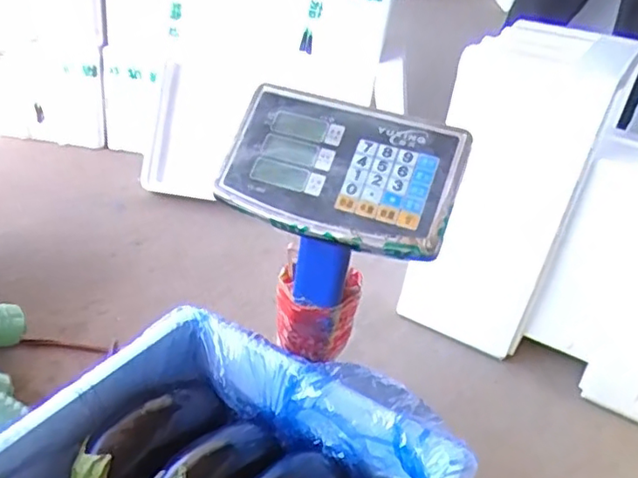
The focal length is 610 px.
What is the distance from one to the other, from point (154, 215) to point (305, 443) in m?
0.93

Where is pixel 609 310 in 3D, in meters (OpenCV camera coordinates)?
(0.496, 0.123, 1.091)

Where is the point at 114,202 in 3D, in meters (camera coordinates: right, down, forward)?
(-0.495, -0.088, 1.456)

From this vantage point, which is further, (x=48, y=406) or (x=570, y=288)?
(x=570, y=288)

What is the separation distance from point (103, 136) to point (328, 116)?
133.4 centimetres

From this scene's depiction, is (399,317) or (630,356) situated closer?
(630,356)

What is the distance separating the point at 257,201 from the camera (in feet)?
2.03

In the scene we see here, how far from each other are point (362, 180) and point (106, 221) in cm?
94.6

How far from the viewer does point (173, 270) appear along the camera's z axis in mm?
1296

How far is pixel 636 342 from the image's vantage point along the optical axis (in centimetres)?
107.6

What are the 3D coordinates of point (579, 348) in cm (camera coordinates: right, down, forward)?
(46.3, 19.7, 112.6)

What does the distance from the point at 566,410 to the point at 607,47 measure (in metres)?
0.62

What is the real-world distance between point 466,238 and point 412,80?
1277mm

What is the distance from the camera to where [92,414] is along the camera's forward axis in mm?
569

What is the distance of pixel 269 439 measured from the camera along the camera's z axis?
62.2 centimetres

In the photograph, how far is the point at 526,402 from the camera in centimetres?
109.4

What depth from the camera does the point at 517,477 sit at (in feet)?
3.15

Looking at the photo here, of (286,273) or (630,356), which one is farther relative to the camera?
(630,356)

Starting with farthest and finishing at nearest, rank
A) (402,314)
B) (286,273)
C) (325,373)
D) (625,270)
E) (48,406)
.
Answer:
(402,314)
(625,270)
(286,273)
(325,373)
(48,406)

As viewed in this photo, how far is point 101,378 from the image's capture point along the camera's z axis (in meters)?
0.57

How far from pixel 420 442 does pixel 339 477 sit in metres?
0.09

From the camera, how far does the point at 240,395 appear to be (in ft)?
2.15

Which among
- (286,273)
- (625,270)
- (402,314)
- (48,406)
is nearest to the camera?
(48,406)
